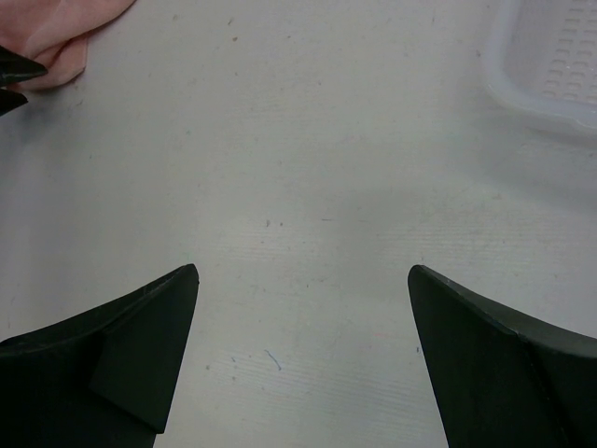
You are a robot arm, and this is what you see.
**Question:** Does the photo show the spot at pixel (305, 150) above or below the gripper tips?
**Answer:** The spot at pixel (305, 150) appears above the gripper tips in the photo.

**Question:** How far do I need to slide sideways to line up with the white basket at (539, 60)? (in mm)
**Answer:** That's 201 millimeters right.

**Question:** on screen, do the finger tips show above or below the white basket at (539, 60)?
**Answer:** In the image, the finger tips are below the white basket at (539, 60).

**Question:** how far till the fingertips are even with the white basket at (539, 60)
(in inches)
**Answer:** It's 9.0 inches.

